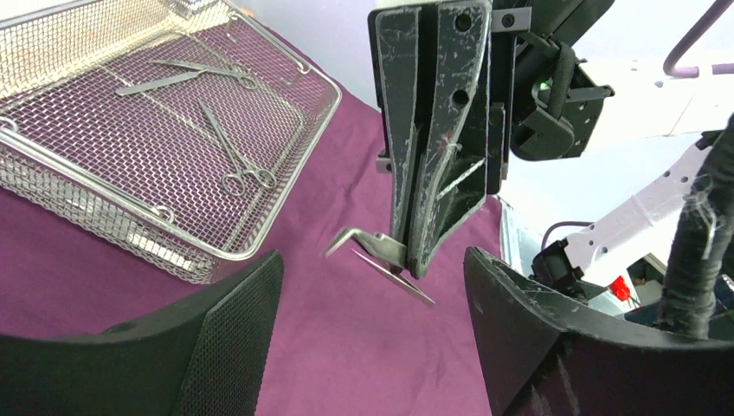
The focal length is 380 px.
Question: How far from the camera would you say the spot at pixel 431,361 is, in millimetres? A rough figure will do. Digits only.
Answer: 438

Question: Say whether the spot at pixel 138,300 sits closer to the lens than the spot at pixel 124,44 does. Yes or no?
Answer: Yes

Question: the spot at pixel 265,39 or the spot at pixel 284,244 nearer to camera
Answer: spot at pixel 284,244

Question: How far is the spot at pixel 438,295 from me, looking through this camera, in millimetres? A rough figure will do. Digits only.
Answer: 516

